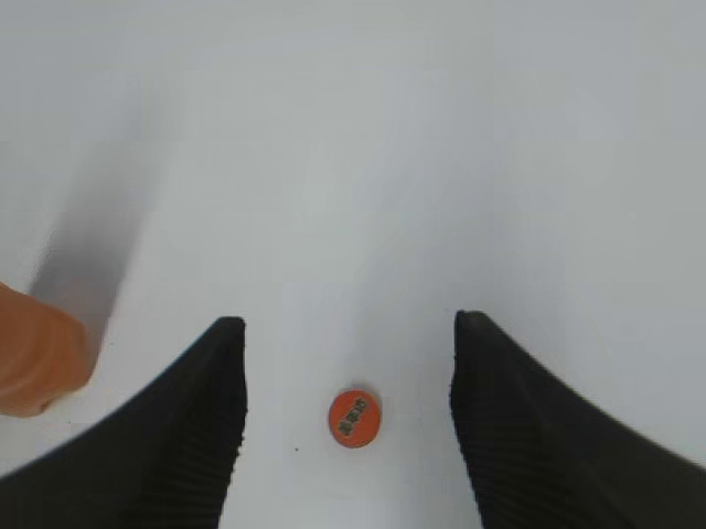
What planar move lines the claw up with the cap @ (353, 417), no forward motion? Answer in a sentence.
Shift 0.4 cm to the right and 13.1 cm down.
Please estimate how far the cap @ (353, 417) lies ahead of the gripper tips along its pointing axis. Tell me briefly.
Something like 12.6 cm.
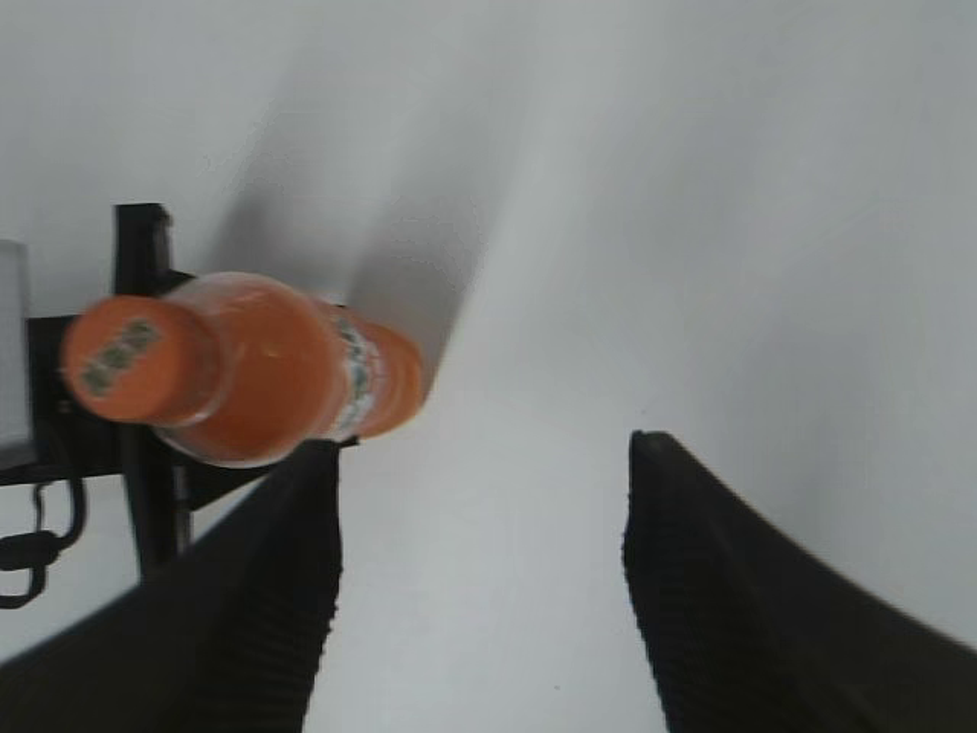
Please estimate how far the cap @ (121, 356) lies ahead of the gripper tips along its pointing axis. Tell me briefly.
Something like 6.3 cm.
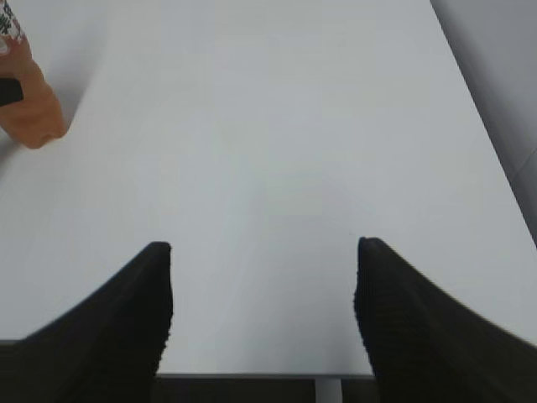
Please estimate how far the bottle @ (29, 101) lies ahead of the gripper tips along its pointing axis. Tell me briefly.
Something like 31.5 cm.
